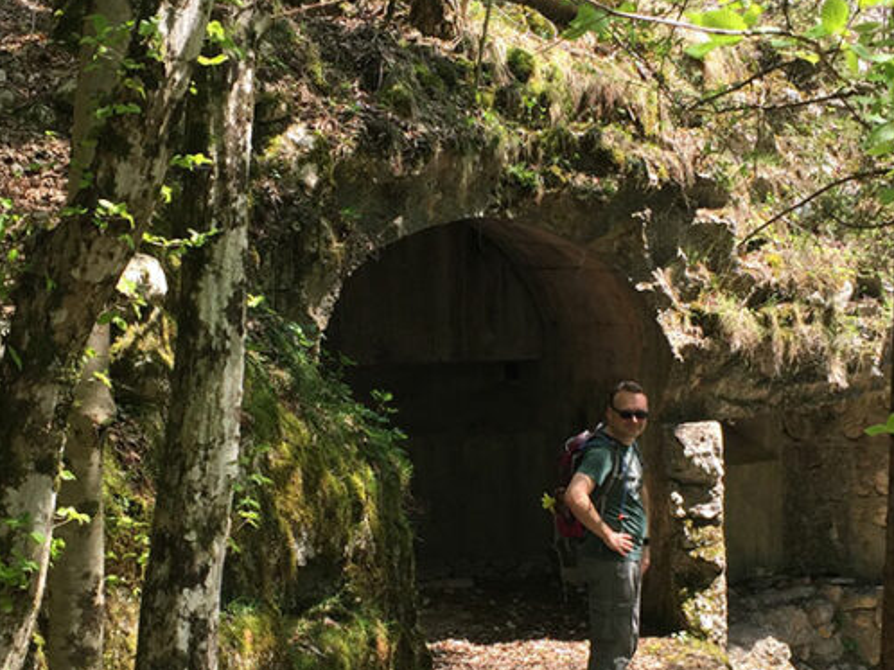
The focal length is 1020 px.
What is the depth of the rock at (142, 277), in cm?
400.4
